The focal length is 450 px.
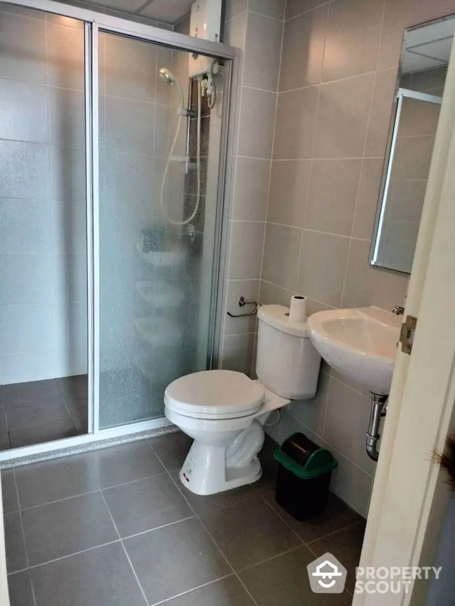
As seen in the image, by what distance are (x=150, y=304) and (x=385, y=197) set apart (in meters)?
1.23

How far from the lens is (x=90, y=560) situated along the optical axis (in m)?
1.65

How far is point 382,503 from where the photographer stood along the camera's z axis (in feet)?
3.22

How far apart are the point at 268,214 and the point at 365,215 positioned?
2.25 feet

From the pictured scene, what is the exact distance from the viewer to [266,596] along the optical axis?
1.56 m

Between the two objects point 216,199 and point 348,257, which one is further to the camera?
point 216,199

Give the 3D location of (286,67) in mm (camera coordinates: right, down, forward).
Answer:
(290, -1155, 2223)

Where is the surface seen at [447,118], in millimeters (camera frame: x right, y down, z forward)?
(391, -328, 806)

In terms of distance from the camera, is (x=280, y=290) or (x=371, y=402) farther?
(x=280, y=290)

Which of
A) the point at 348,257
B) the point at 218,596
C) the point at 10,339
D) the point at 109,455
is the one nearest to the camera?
the point at 218,596

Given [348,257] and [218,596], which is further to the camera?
[348,257]

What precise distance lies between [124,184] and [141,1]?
3.82ft

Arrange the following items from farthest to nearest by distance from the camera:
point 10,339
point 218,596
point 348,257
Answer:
point 10,339 > point 348,257 > point 218,596

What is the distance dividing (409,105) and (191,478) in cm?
178

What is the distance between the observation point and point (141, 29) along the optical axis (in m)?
1.95

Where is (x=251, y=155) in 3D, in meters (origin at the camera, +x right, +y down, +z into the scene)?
(0.12, -0.75, 2.31)

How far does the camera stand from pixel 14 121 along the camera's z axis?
8.32 ft

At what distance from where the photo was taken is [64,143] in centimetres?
269

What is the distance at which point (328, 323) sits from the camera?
1.66 m

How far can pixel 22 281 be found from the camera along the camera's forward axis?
277 cm

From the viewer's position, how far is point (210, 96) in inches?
87.8

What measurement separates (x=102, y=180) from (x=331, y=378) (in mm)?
1375

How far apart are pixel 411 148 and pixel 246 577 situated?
1663 mm
